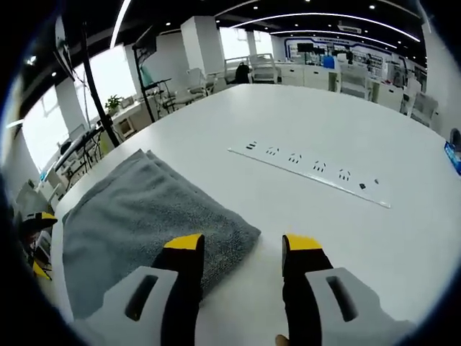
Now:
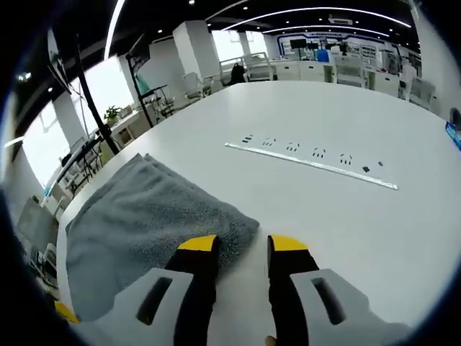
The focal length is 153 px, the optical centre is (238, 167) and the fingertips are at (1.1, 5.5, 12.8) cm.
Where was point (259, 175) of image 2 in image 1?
[261, 184]
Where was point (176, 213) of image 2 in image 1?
[181, 217]
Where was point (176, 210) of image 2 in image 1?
[181, 213]
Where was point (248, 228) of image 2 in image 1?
[251, 236]
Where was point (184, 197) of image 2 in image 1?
[189, 201]
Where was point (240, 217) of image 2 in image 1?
[244, 225]
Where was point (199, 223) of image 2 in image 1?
[203, 227]
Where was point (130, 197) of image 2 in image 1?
[131, 196]
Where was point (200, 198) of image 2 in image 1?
[204, 203]
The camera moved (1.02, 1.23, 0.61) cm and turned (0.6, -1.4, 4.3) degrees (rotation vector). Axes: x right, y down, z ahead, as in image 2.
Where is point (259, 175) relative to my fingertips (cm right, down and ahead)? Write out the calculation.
Same point in image 1: (261, 184)
Lens distortion: small
Corrected for the turn = (261, 184) rotated by (-0.6, 1.4, -4.3) degrees = (266, 184)
Parallax in y = 184 - 175 = 9 px, too small to triangulate
Estimated depth ≈ 19.8 cm
Right of the camera = (x - centre x) × depth / focal length = (259 - 238) × 19.8 / 153 = 2.7 cm
Down from the camera = (y - centre y) × depth / focal length = (175 - 167) × 19.8 / 153 = 1.0 cm
Offset = (right, down, depth) - fingertips = (2.7, 1.0, 19.8) - (1.1, 5.5, 12.8) = (1.6, -4.5, 7.0) cm
Between the fingers? no
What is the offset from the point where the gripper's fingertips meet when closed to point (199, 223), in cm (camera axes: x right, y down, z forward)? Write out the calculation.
Same point in image 1: (203, 227)
Lens distortion: small
Corrected for the turn = (203, 227) rotated by (-0.6, 1.4, -4.3) degrees = (211, 231)
Parallax in x = 211 - 199 = 12 px
Pixels from centre = 211 - 238 = -27 px
Depth = (focal length × move right - pixels from centre × move ahead) / parallax = (153 × 1.02 - (-27) × 0.61) / 12 = (156.06 - (-16.47)) / 12 = 172.53 / 12 = 14.4 cm
Right of the camera ≈ -4.0 cm
Down from the camera ≈ 5.6 cm
Offset = (right, down, depth) - fingertips = (-4.0, 5.6, 14.4) - (1.1, 5.5, 12.8) = (-5.1, 0.1, 1.6) cm
Between the fingers? no
